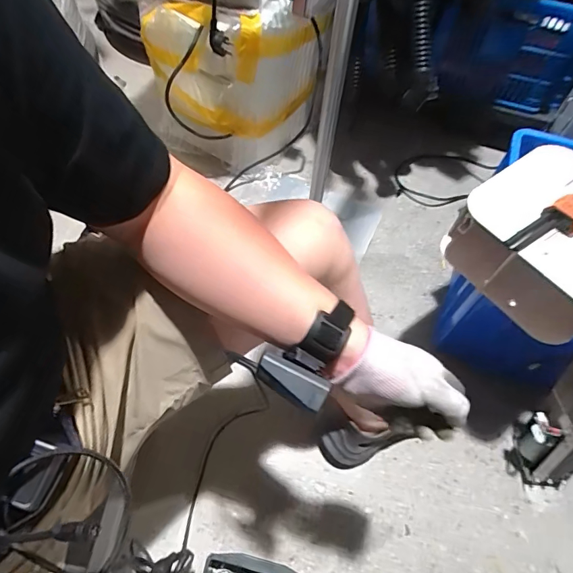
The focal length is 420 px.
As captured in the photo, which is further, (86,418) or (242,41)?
(242,41)

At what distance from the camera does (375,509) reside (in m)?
0.784

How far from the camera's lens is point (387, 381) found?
0.374 m

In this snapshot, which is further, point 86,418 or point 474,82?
point 474,82

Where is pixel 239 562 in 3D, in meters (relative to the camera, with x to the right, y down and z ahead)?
(-0.075, 0.436, 0.673)

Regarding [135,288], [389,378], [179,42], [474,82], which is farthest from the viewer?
[474,82]

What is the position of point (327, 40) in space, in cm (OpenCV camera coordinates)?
(9.1, -54.7, 93.5)

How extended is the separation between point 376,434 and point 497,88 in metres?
1.015

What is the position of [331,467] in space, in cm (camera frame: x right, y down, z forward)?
(8.5, 34.6, 81.9)

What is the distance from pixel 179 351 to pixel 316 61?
847mm

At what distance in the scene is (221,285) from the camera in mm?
383

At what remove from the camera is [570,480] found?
827 millimetres

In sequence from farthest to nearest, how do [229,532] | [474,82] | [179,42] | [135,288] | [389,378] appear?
[474,82]
[179,42]
[229,532]
[135,288]
[389,378]

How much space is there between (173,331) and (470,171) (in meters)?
1.145

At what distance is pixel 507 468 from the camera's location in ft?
2.741

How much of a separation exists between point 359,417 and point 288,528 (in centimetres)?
24.3

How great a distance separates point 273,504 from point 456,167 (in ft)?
3.387

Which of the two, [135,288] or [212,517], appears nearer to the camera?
[135,288]

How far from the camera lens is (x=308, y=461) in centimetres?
81.8

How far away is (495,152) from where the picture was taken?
130.1 centimetres

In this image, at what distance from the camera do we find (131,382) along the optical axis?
44.3 centimetres

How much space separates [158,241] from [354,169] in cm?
95.0

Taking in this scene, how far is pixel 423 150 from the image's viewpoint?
1.264 m
